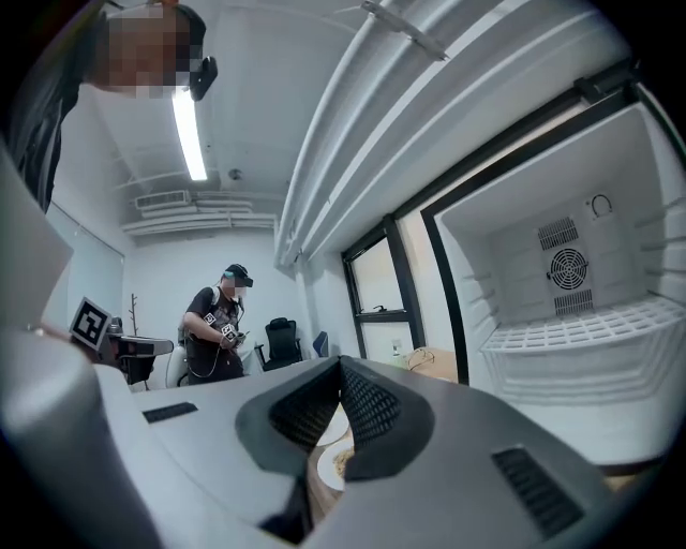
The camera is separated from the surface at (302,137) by 162 cm.
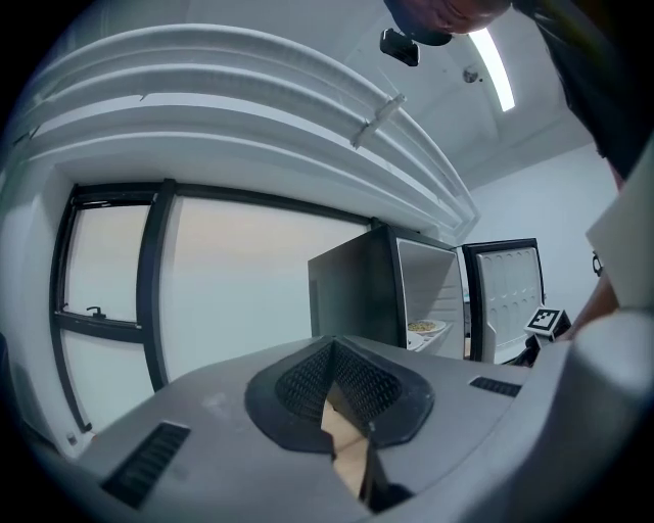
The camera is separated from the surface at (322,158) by 93 cm.
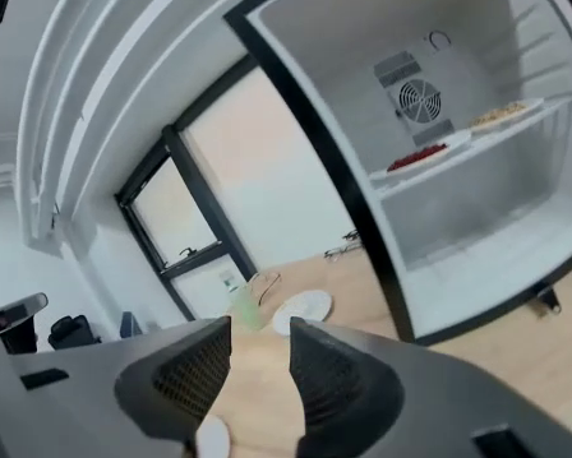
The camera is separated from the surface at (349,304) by 40 cm.
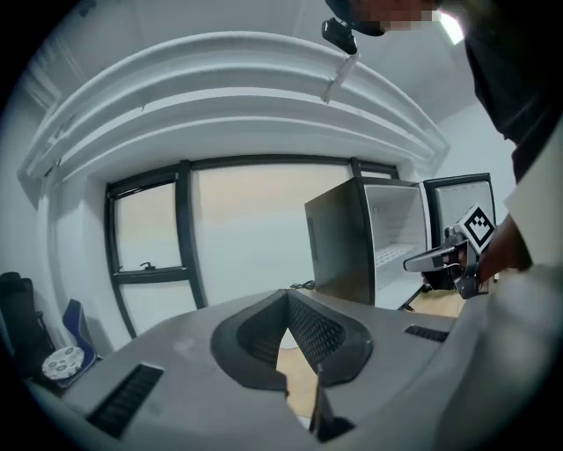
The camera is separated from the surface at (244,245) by 101 cm.
